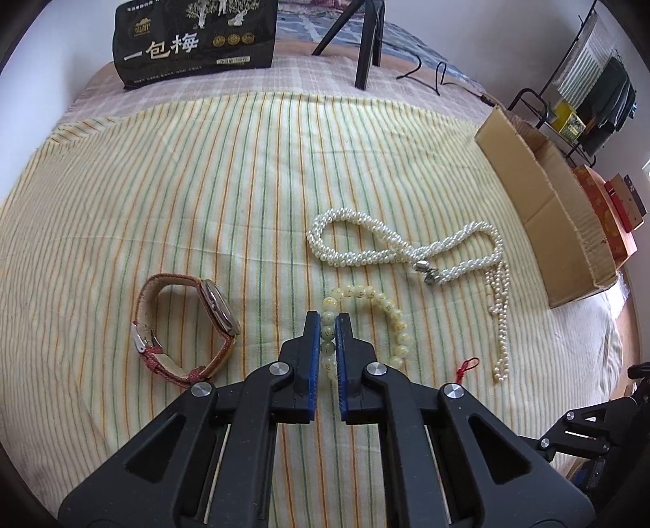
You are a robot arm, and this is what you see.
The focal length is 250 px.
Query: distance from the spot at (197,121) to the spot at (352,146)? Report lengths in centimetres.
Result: 14.9 centimetres
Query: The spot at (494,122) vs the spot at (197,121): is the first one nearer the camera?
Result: no
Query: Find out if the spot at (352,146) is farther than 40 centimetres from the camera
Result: no
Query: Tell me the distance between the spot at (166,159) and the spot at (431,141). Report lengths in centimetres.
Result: 26.4 centimetres
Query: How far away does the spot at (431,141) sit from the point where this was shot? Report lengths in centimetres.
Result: 24.2 centimetres
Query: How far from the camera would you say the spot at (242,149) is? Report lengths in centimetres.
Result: 18.1 centimetres
